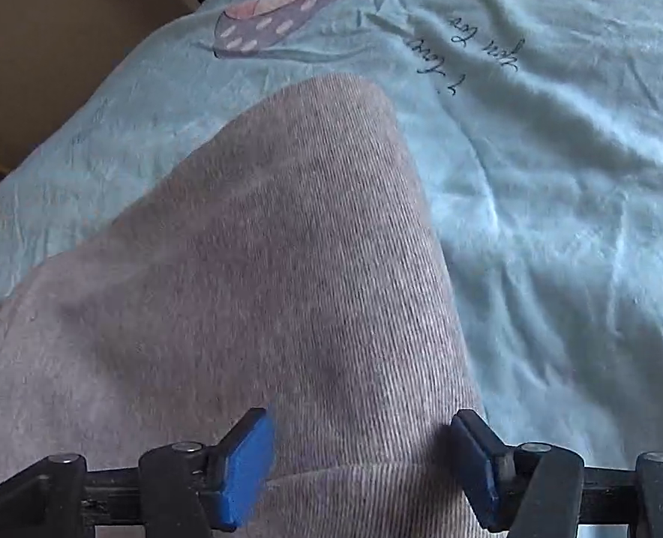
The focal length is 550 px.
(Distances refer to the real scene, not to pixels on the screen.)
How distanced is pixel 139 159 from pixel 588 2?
333 millimetres

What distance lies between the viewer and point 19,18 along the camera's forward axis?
1.58 metres

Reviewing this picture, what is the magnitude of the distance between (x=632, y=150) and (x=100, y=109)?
559mm

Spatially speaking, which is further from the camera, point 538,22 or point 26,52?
point 26,52

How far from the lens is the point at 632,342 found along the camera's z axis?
0.497 ft

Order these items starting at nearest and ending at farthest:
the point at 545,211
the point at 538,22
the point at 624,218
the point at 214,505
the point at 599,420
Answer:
1. the point at 214,505
2. the point at 599,420
3. the point at 624,218
4. the point at 545,211
5. the point at 538,22

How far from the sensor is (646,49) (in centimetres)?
21.6

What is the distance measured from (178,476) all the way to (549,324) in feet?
0.43

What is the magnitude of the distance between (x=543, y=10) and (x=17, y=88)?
200.0cm

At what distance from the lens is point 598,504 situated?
0.08m

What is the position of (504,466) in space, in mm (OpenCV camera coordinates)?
(32, 36, 95)

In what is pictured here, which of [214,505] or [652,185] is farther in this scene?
[652,185]

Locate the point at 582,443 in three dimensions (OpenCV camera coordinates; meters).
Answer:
(0.074, 0.052, 0.150)

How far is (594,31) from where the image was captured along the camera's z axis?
241 millimetres

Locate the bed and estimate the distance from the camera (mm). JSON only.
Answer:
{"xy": [652, 158], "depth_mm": 184}

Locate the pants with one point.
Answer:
(262, 263)

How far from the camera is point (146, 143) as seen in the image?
1.399ft

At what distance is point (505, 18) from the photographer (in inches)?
11.17

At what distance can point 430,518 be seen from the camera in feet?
0.39
